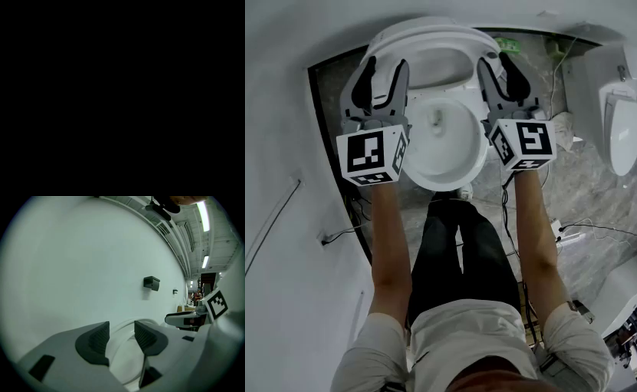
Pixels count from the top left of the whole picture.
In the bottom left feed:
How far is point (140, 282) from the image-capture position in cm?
57.0

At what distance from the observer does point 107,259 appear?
0.401m

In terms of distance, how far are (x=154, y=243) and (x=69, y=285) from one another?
1303mm

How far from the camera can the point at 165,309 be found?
918mm

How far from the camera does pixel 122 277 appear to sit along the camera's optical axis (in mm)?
466

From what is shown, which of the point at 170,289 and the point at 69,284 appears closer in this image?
the point at 69,284

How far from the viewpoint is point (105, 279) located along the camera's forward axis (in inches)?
15.81

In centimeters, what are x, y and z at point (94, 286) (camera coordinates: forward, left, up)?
(36.7, 19.0, 4.7)

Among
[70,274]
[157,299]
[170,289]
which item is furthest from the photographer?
[170,289]

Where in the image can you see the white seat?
(123, 358)

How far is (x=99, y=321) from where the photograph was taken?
383mm

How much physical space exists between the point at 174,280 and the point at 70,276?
2.001 m

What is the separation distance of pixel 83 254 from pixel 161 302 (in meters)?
1.100

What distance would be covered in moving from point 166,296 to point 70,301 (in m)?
1.290

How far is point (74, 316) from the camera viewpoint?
30.5cm

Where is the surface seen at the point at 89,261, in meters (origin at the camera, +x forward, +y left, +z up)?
(0.341, 0.231, 0.223)

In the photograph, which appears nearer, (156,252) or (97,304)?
(97,304)

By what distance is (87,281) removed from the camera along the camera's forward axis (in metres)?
0.345
